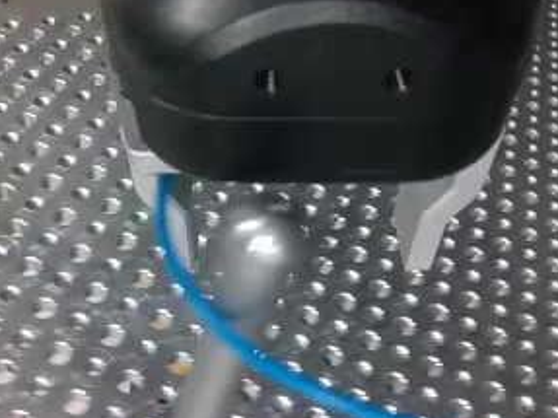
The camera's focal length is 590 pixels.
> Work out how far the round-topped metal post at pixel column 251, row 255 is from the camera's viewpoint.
26.7cm
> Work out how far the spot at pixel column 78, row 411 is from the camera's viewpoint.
20.7cm
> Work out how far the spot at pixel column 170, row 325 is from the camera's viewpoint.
23.6cm
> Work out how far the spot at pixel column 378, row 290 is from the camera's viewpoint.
27.2cm
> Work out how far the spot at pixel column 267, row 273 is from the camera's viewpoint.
26.3cm
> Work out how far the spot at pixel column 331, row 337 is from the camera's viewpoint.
25.2cm
